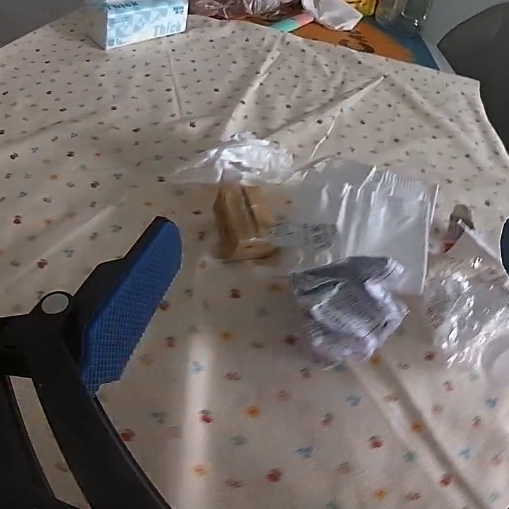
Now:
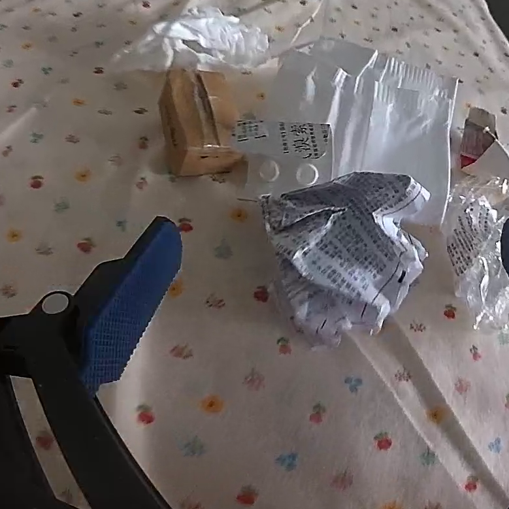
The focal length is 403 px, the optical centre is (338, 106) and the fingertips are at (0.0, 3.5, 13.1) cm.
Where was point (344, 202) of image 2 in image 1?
[346, 275]
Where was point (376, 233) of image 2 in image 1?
[368, 296]
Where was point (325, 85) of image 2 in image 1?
[335, 196]
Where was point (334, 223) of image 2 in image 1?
[340, 289]
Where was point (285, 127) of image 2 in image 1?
[306, 226]
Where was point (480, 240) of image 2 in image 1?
[451, 304]
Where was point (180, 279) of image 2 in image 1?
[230, 329]
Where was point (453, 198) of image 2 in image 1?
[434, 274]
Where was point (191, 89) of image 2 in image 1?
[239, 199]
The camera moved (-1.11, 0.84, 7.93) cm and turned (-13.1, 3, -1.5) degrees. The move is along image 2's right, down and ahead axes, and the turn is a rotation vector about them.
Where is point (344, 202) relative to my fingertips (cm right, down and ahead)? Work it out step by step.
Match in image 1: (346, 275)
Lens distortion: too large to triangulate
Estimated depth ≈ 14.2 cm
Right of the camera = (x - centre x) × depth / focal length = (344 - 338) × 14.2 / 403 = 0.2 cm
Down from the camera = (y - centre y) × depth / focal length = (202 - 106) × 14.2 / 403 = 3.4 cm
Offset = (right, down, depth) - fingertips = (0.2, 3.4, 14.2) - (0.0, 3.5, 13.1) = (0.2, -0.1, 1.1) cm
Between the fingers? maybe
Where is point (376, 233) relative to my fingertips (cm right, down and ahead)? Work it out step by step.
Match in image 1: (368, 296)
Lens distortion: too large to triangulate
Estimated depth ≈ 13.7 cm
Right of the camera ≈ 1.3 cm
Down from the camera ≈ 4.5 cm
Offset = (right, down, depth) - fingertips = (1.3, 4.5, 13.7) - (0.0, 3.5, 13.1) = (1.3, 1.0, 0.6) cm
Between the fingers? maybe
